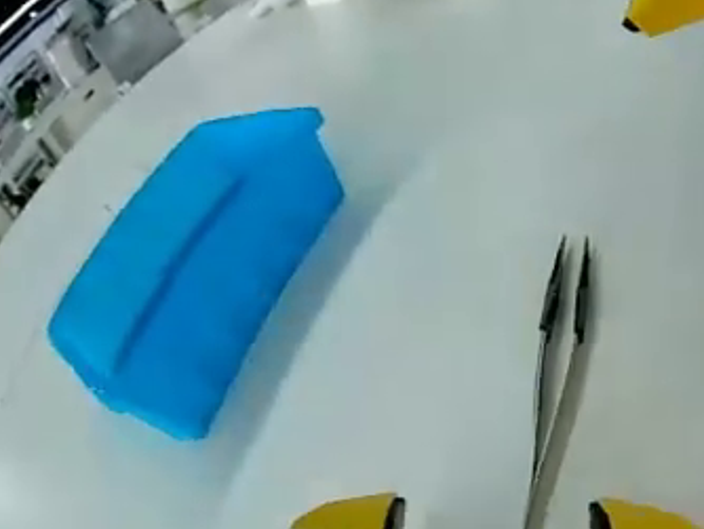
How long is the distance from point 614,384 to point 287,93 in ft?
1.18

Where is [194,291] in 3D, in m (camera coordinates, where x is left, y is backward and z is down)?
(0.067, -0.179, 0.010)

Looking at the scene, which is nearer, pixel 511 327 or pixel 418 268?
pixel 511 327

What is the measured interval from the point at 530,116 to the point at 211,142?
8.03 inches

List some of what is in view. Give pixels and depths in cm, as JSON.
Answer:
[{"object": "white table", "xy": [437, 116], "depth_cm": 26.4}, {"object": "tweezers", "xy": [549, 325], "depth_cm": 14.6}]

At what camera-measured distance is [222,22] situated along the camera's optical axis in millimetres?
907

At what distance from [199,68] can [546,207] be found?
639mm

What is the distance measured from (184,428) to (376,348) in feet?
0.31

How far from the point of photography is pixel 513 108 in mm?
241

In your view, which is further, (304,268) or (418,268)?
(304,268)

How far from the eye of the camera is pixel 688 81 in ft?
0.66

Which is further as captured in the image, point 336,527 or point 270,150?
point 270,150

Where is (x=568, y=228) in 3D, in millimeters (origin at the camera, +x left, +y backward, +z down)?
(-91, -172, -16)

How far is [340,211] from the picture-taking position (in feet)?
0.79

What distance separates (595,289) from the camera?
149 mm

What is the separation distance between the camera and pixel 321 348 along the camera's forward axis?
0.620 ft

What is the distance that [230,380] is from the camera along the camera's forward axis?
0.649 ft

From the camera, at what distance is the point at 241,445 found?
6.99 inches
